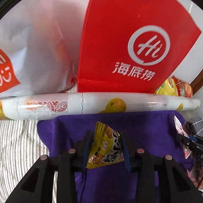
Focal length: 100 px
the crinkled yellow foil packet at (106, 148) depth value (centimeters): 9.5
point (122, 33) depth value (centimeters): 11.4
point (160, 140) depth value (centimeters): 20.0
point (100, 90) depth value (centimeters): 21.7
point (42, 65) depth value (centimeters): 12.5
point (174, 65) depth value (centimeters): 16.6
